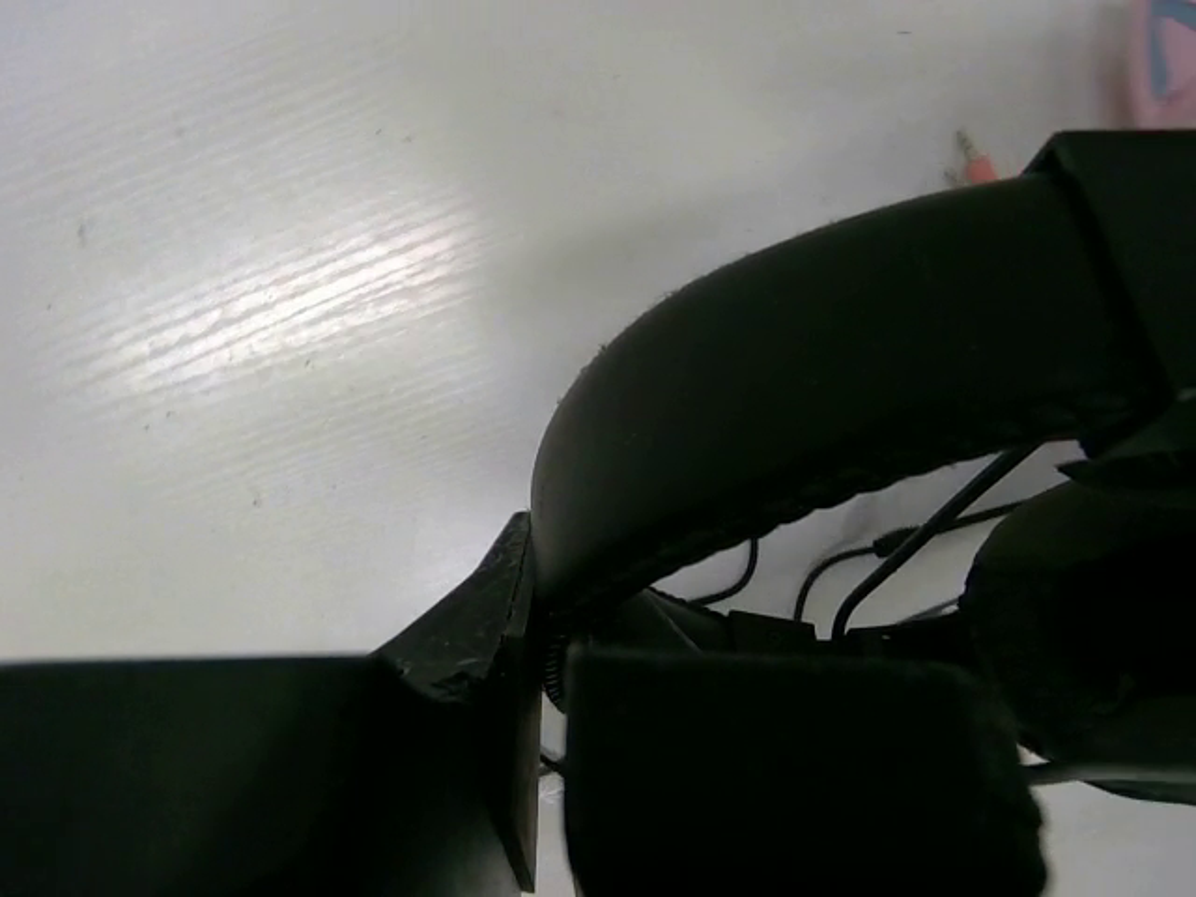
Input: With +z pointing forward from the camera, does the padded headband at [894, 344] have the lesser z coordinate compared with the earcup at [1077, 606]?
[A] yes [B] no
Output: [A]
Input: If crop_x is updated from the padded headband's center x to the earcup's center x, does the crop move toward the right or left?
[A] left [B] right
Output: [B]
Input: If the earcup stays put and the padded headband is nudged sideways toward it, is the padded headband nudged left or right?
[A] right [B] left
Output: [A]
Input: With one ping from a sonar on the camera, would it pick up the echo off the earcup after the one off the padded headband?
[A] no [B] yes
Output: [B]
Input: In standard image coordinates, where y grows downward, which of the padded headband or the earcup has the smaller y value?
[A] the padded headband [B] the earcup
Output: [A]
